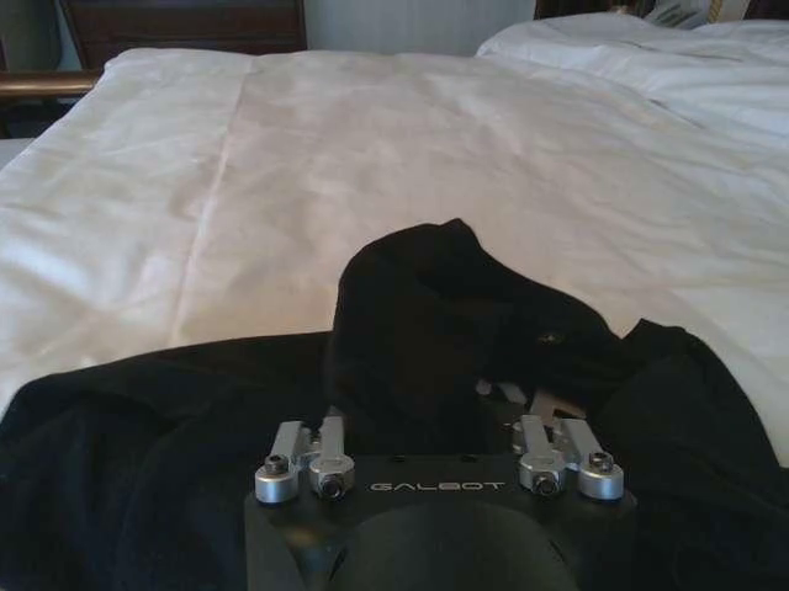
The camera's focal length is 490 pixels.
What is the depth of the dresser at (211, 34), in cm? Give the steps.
Physical size ≈ 113.5 cm
Edge pixels: (72, 34), (305, 34)
Size in pixels = 305 − 72 = 233 px
Depth = focal length × physical size ÷ size in pixels = 490 × 113.5 ÷ 233 = 238.7 cm
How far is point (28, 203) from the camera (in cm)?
49.7
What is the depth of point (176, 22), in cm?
243.5
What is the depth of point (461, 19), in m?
3.160
